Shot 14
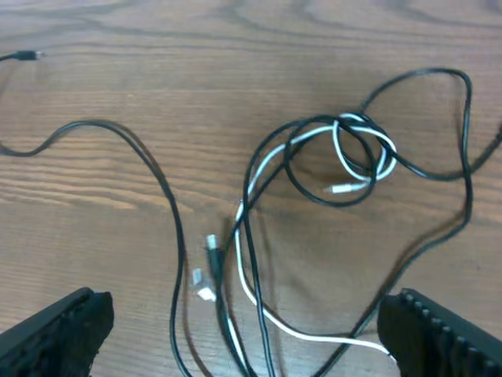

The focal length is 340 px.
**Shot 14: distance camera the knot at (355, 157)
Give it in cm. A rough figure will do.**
33 centimeters

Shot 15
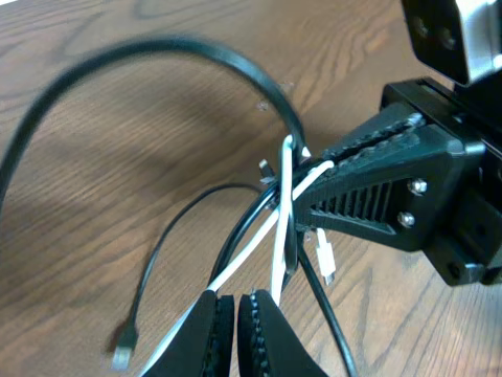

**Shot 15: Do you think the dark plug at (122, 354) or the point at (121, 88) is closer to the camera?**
The dark plug at (122, 354)

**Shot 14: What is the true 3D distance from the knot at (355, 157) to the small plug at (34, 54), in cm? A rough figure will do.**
42 centimeters

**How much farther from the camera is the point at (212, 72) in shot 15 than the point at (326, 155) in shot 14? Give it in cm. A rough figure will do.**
12 centimeters

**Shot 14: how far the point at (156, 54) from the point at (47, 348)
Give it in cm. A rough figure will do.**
40 centimeters

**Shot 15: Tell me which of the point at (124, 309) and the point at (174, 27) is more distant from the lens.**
The point at (174, 27)

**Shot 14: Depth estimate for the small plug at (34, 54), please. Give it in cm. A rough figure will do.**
44 centimeters

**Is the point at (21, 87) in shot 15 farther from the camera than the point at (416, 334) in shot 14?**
Yes

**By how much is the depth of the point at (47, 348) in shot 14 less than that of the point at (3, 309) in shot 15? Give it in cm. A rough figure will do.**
19 centimeters

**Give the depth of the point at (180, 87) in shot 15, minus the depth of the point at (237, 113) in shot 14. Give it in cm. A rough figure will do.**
6 centimeters

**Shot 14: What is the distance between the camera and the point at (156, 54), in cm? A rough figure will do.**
41 centimeters

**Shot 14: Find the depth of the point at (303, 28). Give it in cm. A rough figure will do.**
39 centimeters

